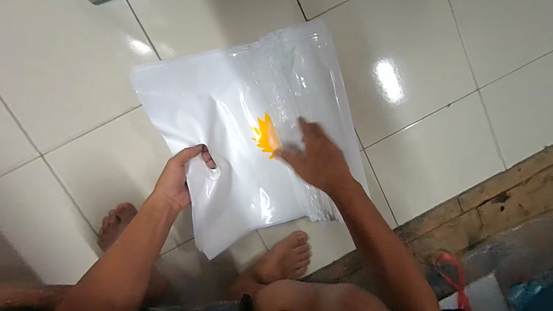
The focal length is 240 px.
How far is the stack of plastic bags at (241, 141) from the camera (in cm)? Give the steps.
Opposite edges: (149, 119), (338, 65)
Actual size ≈ 38.1 cm
Size in pixels = √((338 - 149)² + (119 - 65)²) = 197 px
Distance = focal length · actual size / size in pixels = 240 · 38.1 / 197 = 46.4 cm
